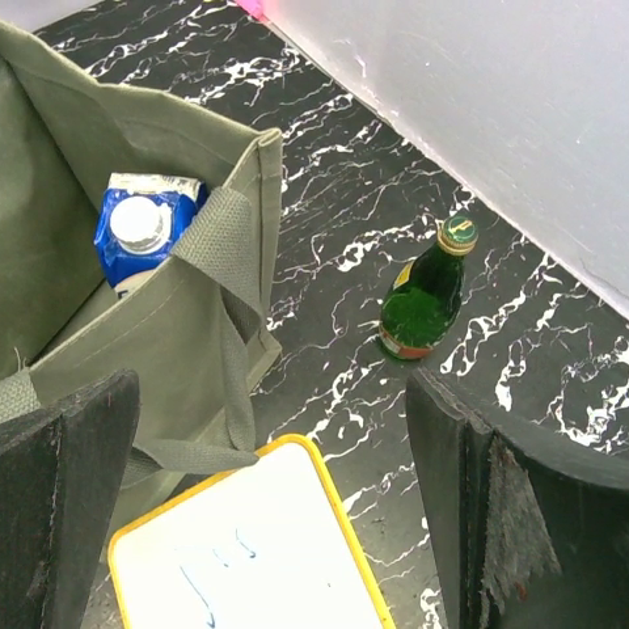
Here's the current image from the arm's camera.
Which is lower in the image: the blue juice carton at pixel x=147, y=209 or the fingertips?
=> the fingertips
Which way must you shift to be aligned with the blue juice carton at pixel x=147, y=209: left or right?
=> left
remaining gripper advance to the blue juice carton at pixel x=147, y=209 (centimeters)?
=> approx. 16.1 centimeters
